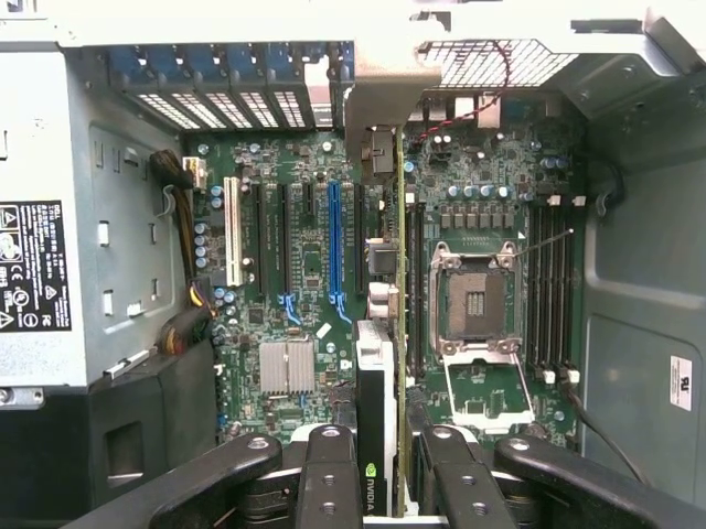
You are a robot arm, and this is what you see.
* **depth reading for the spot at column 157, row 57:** 22.9 cm
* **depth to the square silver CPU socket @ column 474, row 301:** 36.0 cm
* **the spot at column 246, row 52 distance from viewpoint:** 22.7 cm
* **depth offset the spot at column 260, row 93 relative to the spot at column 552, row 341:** -10.8 cm
